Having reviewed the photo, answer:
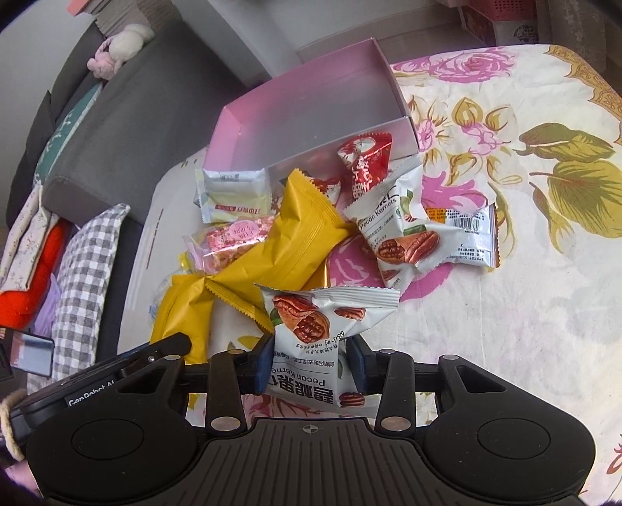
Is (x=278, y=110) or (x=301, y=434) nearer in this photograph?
(x=301, y=434)

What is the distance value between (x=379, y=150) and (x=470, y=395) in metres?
0.20

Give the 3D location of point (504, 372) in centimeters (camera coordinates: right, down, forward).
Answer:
(12.7, 6.8, 15.1)

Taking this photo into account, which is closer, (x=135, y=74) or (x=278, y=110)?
(x=278, y=110)

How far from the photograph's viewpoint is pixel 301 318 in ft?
0.41

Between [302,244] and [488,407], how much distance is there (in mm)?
175

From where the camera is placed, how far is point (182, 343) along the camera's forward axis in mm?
190

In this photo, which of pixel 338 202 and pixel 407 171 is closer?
pixel 407 171

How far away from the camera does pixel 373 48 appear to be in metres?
0.29

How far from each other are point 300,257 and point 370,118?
188 mm

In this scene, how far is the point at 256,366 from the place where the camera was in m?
0.10

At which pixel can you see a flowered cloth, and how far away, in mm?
[505, 331], 161 mm

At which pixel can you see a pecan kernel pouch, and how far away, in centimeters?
[319, 331], 12.1 centimeters

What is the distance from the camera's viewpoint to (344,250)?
244 millimetres

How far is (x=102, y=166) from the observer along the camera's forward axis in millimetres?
466

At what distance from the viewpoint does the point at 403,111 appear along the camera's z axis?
226 millimetres

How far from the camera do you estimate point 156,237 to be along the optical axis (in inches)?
16.41

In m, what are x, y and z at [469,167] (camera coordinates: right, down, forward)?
(0.137, -0.089, 0.215)

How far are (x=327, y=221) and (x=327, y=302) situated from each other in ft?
0.35

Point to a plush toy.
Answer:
(121,46)
